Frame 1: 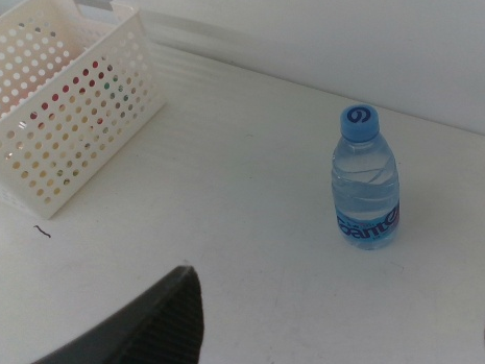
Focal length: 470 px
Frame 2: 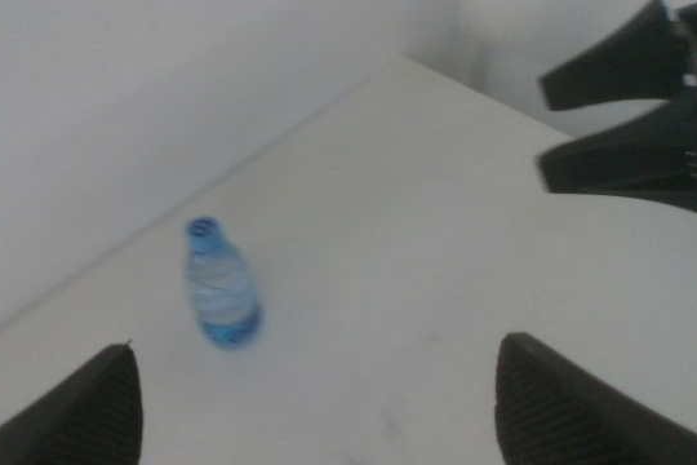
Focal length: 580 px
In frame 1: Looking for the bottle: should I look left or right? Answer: Right.
